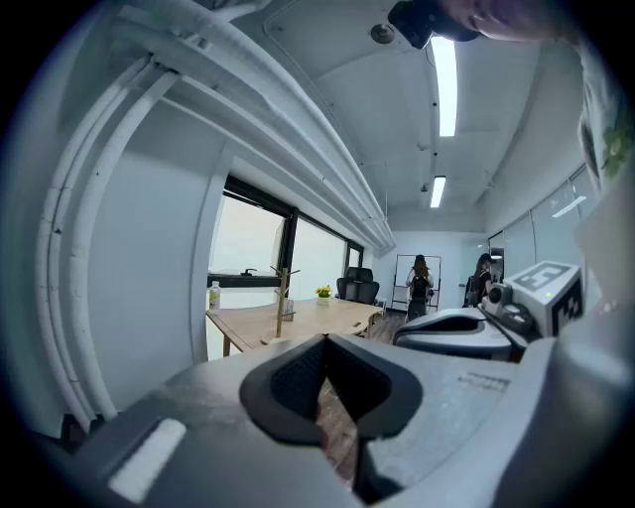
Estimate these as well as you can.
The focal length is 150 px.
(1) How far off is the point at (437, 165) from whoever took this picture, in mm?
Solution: Roughly 2224 mm
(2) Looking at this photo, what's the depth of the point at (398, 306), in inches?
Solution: Roughly 144 in
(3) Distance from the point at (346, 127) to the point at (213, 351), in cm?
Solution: Roughly 319 cm
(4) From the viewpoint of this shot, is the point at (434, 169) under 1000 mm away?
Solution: No
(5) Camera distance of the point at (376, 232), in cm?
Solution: Roughly 308 cm
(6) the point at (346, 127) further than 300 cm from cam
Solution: No
